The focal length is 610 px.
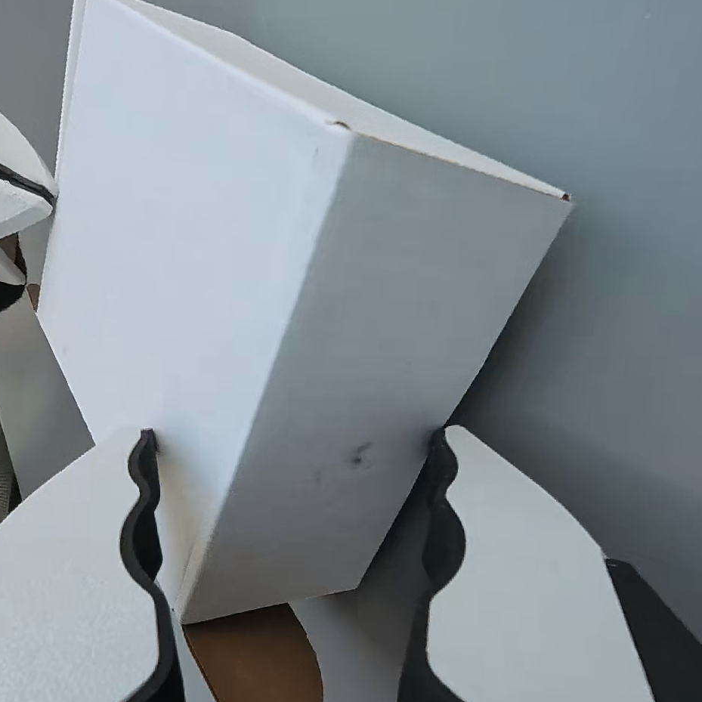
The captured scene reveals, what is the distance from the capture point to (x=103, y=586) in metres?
0.077

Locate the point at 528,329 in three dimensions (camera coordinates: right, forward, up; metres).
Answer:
(0.038, 0.143, 0.002)

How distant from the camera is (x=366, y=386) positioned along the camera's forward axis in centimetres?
12.0

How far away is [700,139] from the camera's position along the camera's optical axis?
0.405 feet

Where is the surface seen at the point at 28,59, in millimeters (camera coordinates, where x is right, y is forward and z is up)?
(-202, 400, 172)

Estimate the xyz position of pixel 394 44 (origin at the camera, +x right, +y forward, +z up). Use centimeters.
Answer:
(0.9, 17.9, 7.5)

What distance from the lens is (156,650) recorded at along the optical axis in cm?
6.7

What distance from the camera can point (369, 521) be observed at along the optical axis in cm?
14.2

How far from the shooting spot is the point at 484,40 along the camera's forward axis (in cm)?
15.8

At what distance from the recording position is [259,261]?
0.111 metres

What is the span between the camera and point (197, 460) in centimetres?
12.3

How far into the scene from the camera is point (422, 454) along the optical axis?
5.49 inches
